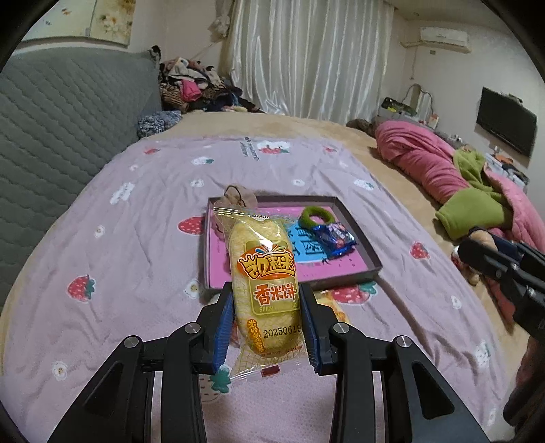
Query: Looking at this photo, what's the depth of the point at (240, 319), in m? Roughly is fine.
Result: 0.10m.
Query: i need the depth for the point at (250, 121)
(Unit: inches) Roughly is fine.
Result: 46in.
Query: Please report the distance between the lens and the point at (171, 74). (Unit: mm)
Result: 1268mm.
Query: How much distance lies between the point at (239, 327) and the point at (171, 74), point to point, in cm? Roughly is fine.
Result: 201cm.
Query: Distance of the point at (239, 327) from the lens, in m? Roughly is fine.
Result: 0.10m.
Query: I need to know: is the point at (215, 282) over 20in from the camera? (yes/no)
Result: No.
